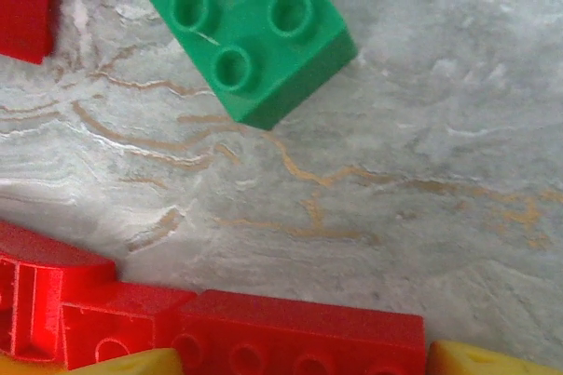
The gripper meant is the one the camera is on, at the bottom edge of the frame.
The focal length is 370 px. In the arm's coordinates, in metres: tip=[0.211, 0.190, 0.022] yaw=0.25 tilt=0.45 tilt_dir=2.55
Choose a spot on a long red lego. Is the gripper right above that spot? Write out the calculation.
Long red lego: pixel (308, 354)
Where the gripper would land: (303, 361)
Gap right in the picture ≈ 0.005 m
Gap up in the picture ≈ 0.007 m
Picture right, in the arm's axes = (cos(yaw), sin(yaw)) = (cos(0.25), sin(0.25)) = (0.969, 0.247)
Picture up, in the arm's axes = (-sin(yaw), cos(yaw)) = (-0.247, 0.969)
Move = gap right × picture right + gap up × picture up = 0.005 × (0.969, 0.247) + 0.007 × (-0.247, 0.969) = (0.003, 0.008) m
Goal = tip + move = (0.211, 0.190) + (0.003, 0.008) = (0.214, 0.198) m
Distance to move = √(0.003² + 0.008²) = 0.009 m
Lined up (within 0.02 m)? 0.009 < 0.02, so yes
